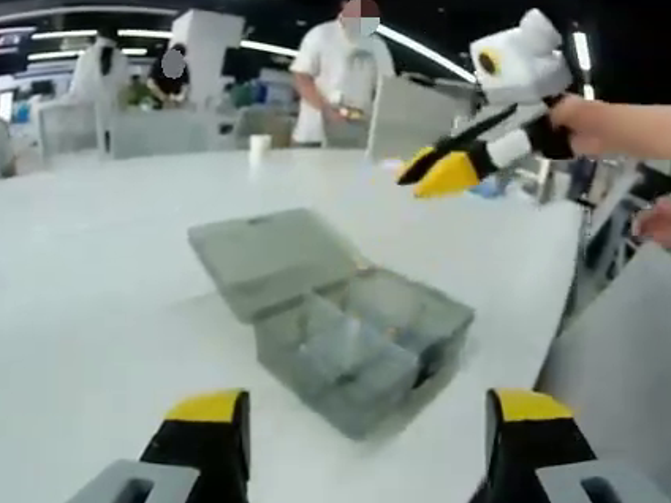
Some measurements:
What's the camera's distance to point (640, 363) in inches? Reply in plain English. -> I'd say 6.8 in.
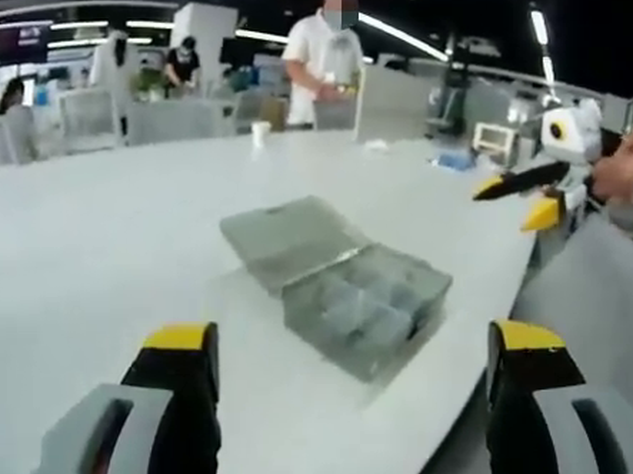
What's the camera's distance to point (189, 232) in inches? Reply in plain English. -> I'd say 18.6 in.
